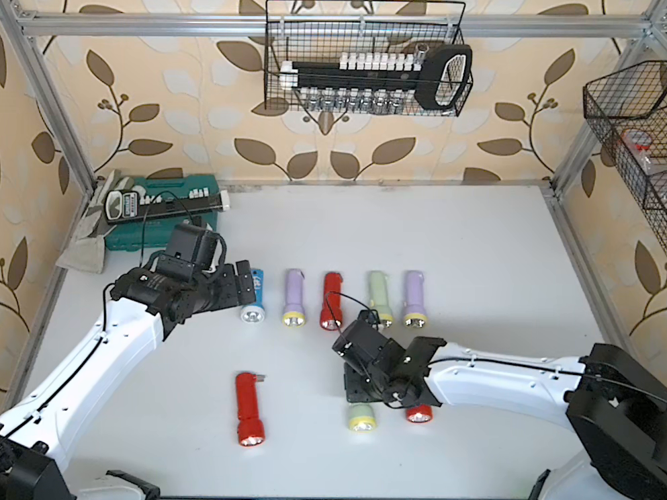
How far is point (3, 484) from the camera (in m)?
0.45
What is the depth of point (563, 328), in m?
0.98
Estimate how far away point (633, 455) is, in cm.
43.8
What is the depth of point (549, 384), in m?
0.49
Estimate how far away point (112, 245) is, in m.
1.07
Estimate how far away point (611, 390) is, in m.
0.51
